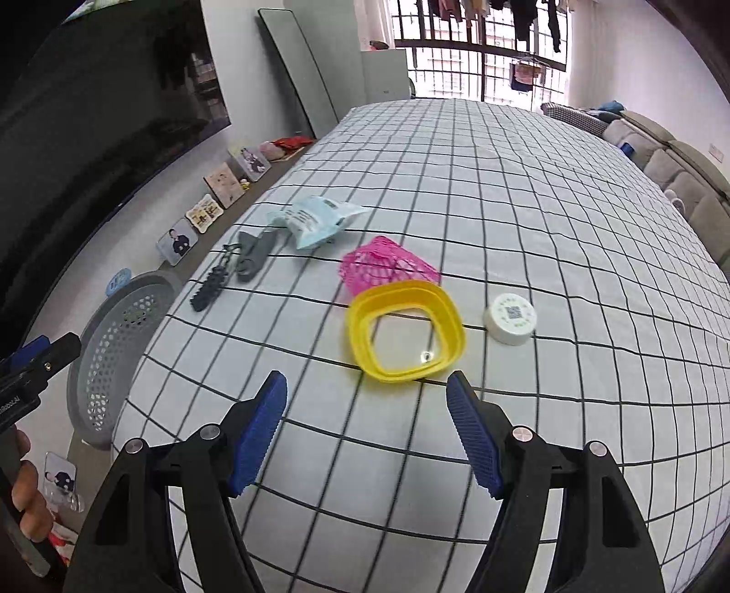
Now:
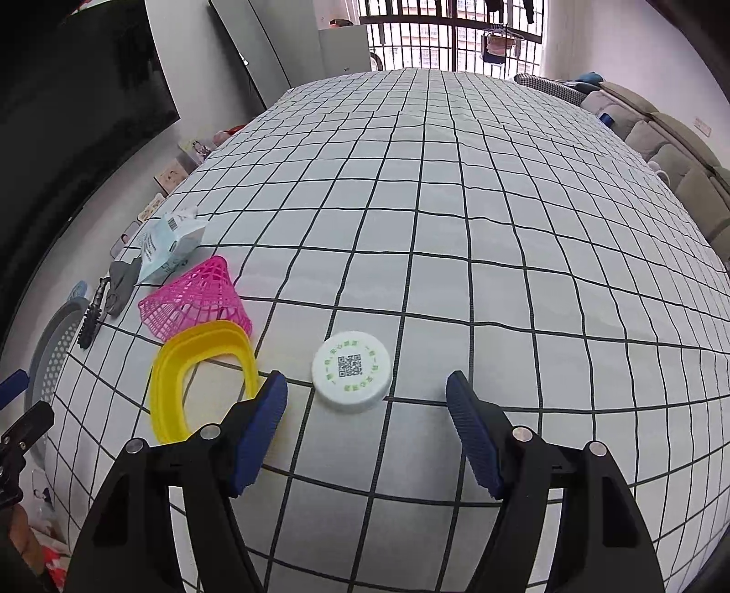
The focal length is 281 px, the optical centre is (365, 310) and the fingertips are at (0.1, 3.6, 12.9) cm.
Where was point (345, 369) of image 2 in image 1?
[511, 314]
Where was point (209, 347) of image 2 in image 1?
[393, 303]
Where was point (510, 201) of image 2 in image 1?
[572, 223]
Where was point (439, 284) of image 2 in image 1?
[544, 272]
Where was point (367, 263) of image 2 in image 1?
[498, 256]
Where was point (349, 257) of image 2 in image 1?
[484, 251]
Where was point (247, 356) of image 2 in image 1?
[438, 307]
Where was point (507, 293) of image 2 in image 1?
[582, 281]
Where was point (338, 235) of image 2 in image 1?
[470, 235]
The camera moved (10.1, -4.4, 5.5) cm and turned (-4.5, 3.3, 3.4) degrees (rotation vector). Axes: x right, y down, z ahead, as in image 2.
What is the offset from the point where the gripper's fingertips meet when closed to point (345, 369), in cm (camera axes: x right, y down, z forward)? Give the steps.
Match in image 1: (511, 314)
Lens distortion: too large to triangulate
Depth by eye ≈ 12.7 cm
Right of the camera = (x − centre x) × depth / focal length = (345 − 365) × 12.7 / 281 = -0.9 cm
Down from the camera = (y − centre y) × depth / focal length = (369 − 310) × 12.7 / 281 = 2.7 cm
From the fingertips = (right, down, depth) − fingertips = (-0.9, 2.7, 12.7) − (0.1, 3.6, 12.9) = (-1.0, -0.9, -0.2) cm
Would closing now pinch that exact spot? yes
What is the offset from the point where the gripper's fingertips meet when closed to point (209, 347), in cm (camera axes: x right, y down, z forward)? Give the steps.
Match in image 1: (393, 303)
Lens distortion: too large to triangulate
Depth by eye ≈ 14.4 cm
Right of the camera ≈ -9.1 cm
Down from the camera ≈ 2.1 cm
From the fingertips = (right, down, depth) − fingertips = (-9.1, 2.1, 14.4) − (0.1, 3.6, 12.9) = (-9.2, -1.5, 1.5) cm
Would closing now pinch that exact spot? no
